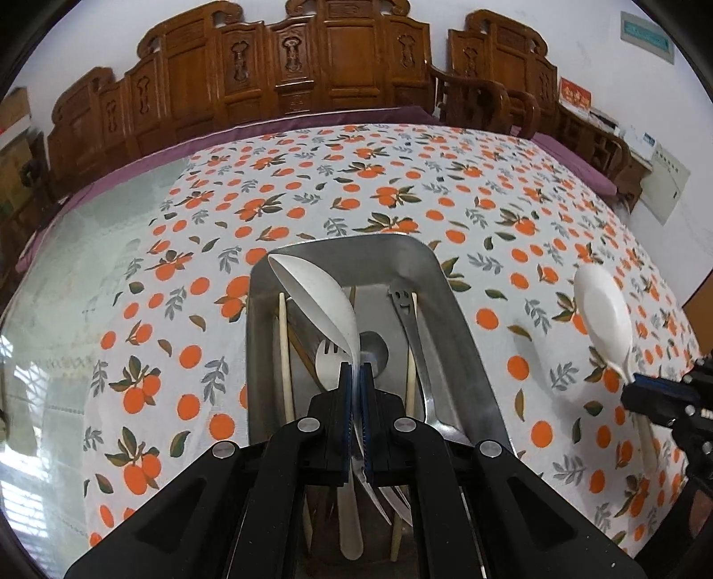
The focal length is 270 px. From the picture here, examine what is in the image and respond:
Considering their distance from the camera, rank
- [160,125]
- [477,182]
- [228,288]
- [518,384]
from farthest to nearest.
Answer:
[160,125]
[477,182]
[228,288]
[518,384]

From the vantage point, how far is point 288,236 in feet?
0.882

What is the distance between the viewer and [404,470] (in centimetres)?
6.5

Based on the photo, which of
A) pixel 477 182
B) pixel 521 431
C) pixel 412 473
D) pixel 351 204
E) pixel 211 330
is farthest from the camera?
pixel 477 182

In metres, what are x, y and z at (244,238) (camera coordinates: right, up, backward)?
(-0.119, 0.069, -0.270)

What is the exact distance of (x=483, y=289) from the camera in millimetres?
229

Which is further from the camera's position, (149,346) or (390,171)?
(390,171)

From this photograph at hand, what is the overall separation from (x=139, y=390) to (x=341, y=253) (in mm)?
204

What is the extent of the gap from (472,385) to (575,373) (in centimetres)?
12.9

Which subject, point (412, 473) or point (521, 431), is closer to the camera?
point (412, 473)

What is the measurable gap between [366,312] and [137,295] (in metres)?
0.243

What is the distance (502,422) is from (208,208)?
382 millimetres

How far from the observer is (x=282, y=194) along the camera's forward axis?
320mm

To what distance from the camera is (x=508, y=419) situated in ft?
0.527

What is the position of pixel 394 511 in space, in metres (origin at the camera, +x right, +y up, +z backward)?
(0.023, -0.124, -0.127)

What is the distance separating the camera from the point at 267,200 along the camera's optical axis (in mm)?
313

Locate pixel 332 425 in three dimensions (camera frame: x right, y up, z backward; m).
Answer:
(-0.008, -0.040, -0.083)

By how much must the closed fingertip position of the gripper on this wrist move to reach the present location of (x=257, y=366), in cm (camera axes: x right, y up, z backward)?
(-5.6, -0.2, -1.7)

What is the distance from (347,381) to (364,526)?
10.1 cm

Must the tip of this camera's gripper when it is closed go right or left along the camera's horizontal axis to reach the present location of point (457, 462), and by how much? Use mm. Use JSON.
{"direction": "right", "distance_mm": 31}

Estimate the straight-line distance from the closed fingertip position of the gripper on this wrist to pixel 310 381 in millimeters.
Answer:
59

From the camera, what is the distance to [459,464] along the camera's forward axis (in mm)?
67

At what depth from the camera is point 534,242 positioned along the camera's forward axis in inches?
10.76

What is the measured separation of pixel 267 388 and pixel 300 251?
3.76 inches

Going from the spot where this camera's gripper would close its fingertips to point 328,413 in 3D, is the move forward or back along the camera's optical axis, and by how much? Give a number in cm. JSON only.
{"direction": "back", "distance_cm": 4.1}

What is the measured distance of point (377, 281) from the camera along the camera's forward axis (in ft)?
0.728

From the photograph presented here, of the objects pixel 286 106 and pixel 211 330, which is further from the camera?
pixel 286 106
